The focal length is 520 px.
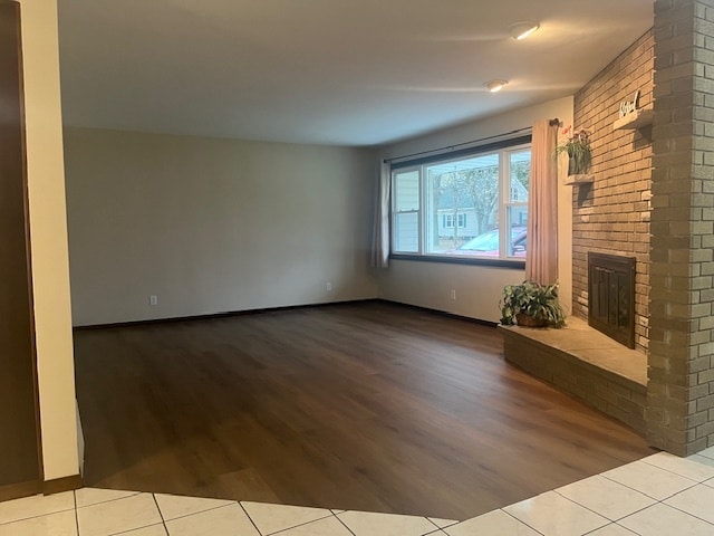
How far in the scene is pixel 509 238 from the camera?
234 inches

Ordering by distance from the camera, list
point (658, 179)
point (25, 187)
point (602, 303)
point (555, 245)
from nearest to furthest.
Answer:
point (25, 187) < point (658, 179) < point (602, 303) < point (555, 245)

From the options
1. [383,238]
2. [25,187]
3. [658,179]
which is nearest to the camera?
[25,187]

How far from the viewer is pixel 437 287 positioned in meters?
7.05

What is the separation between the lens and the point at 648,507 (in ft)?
7.35

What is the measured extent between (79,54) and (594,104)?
13.1 feet

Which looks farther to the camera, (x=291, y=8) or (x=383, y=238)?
(x=383, y=238)

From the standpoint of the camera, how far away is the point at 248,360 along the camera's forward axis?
4.79 m

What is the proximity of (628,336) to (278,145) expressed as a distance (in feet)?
17.2

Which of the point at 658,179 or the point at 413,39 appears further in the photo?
the point at 413,39

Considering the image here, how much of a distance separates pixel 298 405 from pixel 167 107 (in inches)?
130

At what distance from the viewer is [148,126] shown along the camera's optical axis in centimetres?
607

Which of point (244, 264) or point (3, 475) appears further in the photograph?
point (244, 264)

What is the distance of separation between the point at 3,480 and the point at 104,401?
1.35 m

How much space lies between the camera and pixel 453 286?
6754mm

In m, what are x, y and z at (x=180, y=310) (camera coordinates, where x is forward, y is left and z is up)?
(6.85, 2.32, -0.56)

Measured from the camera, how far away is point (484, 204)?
6.32 meters

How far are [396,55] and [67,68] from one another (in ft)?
8.04

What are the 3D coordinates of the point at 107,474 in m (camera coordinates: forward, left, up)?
(2.60, 1.24, -1.02)

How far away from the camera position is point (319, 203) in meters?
7.78

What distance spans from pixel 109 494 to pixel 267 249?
203 inches

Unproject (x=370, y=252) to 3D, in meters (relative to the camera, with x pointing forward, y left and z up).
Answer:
(8.25, -0.22, 0.24)

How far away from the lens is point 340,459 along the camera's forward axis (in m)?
2.74
